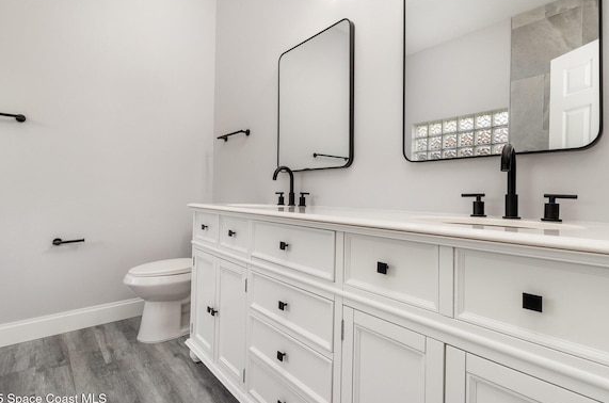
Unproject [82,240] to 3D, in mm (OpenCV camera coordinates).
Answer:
(-1514, 264, 2174)

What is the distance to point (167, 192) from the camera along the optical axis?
2.55 meters

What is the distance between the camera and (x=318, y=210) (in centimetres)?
144

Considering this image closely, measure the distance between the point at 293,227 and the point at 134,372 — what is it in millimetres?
1327

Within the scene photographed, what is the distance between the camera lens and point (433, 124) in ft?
3.96

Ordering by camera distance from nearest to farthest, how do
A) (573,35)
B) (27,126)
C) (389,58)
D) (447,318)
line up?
(447,318)
(573,35)
(389,58)
(27,126)

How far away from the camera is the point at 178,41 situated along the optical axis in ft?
8.42

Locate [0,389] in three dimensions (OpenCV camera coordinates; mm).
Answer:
(-1459, 902, 1551)

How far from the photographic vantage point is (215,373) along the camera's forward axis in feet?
5.00

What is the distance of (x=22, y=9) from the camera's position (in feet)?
6.43

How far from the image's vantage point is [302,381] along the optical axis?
3.51 ft

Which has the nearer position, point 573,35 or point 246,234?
point 573,35

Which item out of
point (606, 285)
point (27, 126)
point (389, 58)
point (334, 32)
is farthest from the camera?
point (27, 126)

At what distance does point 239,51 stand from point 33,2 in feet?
4.27

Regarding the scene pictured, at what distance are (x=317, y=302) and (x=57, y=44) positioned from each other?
2.41 metres

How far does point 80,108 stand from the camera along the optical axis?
217cm

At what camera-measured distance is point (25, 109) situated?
1990 millimetres

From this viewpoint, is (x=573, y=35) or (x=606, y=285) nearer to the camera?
(x=606, y=285)

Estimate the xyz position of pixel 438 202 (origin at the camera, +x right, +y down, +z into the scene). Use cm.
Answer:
(51, 0, 120)

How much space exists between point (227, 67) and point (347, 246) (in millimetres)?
2193

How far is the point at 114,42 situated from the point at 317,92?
1.65 meters

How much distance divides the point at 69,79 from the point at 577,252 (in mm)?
2753
